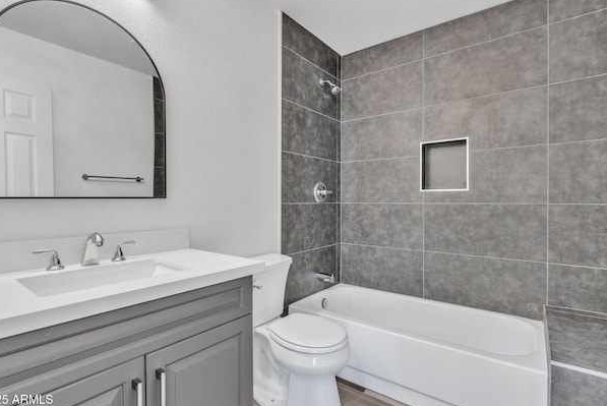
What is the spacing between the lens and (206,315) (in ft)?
3.38

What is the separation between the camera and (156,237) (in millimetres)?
1432

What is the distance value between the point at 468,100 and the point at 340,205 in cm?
133

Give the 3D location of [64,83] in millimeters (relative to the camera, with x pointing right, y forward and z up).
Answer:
(-938, 1192, 467)

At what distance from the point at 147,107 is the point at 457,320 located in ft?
7.76

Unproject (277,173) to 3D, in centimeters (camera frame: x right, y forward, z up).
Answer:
(-19, 218, 21)

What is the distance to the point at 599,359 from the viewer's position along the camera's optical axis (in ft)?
4.31

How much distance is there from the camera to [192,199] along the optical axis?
163 cm

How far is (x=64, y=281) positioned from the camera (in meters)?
1.08

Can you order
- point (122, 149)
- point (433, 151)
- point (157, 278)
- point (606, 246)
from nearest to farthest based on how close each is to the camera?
1. point (157, 278)
2. point (122, 149)
3. point (606, 246)
4. point (433, 151)

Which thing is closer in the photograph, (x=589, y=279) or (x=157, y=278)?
(x=157, y=278)

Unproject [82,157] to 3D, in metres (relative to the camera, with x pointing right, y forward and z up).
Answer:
(-0.90, 1.24, 0.19)

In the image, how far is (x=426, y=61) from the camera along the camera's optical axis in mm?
2397

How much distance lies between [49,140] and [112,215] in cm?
36

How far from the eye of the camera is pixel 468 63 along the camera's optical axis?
2226 mm

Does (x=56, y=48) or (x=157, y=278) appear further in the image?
(x=56, y=48)

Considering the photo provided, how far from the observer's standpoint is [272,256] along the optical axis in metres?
1.91

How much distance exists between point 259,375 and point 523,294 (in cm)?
180

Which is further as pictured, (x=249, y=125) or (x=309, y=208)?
(x=309, y=208)

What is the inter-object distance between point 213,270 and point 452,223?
6.27ft

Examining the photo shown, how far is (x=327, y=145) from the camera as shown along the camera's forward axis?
270 centimetres

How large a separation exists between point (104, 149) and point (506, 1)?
8.65ft

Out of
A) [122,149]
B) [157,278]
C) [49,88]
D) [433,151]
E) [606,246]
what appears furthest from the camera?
[433,151]
